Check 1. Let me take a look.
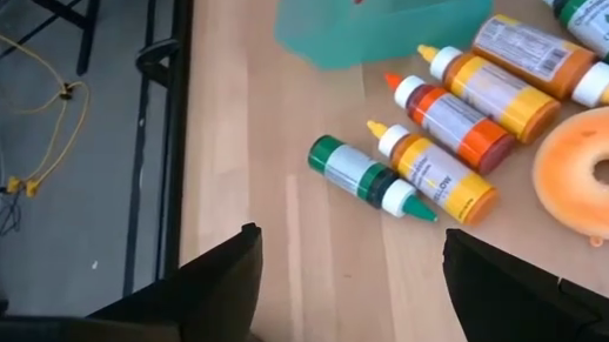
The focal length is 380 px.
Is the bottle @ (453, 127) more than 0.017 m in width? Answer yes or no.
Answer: yes
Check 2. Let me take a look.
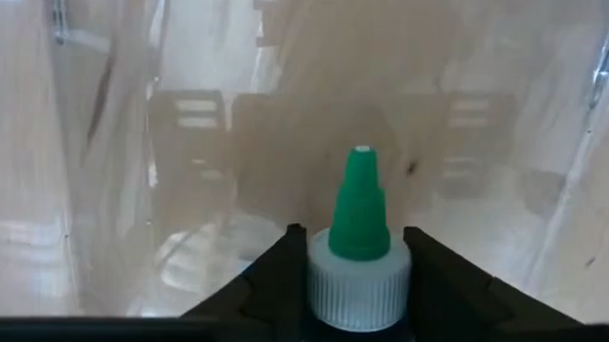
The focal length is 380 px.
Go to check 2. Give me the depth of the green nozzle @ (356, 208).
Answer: 0.087 m
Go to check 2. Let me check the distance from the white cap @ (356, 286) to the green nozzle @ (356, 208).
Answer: 0.017 m
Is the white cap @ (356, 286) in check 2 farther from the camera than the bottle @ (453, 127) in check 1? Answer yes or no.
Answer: no
